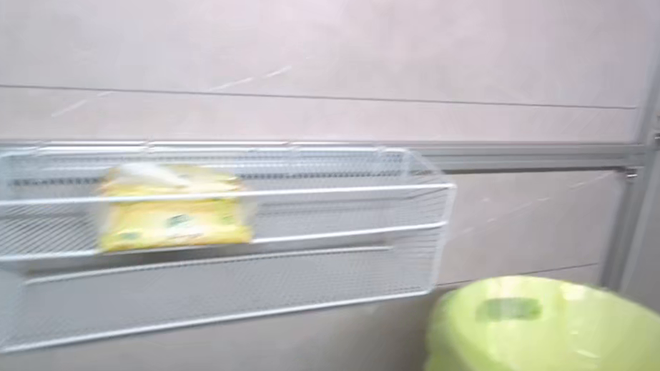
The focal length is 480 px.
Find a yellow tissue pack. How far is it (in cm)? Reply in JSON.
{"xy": [156, 224], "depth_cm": 40.7}
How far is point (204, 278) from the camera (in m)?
0.54
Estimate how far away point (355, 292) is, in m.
0.54
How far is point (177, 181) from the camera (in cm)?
43.5
